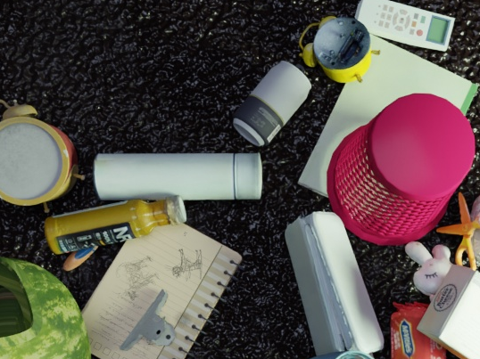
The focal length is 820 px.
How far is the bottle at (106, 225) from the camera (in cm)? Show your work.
Edges: (46, 237), (185, 208)
Physical size across the line of sight ~ 19.5 cm
Apparent size = sqrt((185 - 46)**2 + (237 - 208)**2) = 142 px
Distance = focal length * physical size / apparent size = 820 * 19.5 / 142 = 112.6 cm
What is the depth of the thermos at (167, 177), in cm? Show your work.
Edges: (93, 177), (262, 177)
Physical size across the line of sight ~ 23.7 cm
Apparent size = 262 - 93 = 169 px
Distance = focal length * physical size / apparent size = 820 * 23.7 / 169 = 115.0 cm
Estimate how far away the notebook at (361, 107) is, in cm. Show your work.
Edges: (398, 46), (324, 196)
Physical size across the line of sight ~ 24.7 cm
Apparent size = sqrt((398 - 324)**2 + (196 - 46)**2) = 167 px
Distance = focal length * physical size / apparent size = 820 * 24.7 / 167 = 121.3 cm
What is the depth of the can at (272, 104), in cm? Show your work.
Edges: (300, 70), (243, 137)
Physical size across the line of sight ~ 12.7 cm
Apparent size = sqrt((300 - 243)**2 + (137 - 70)**2) = 88 px
Distance = focal length * physical size / apparent size = 820 * 12.7 / 88 = 118.3 cm
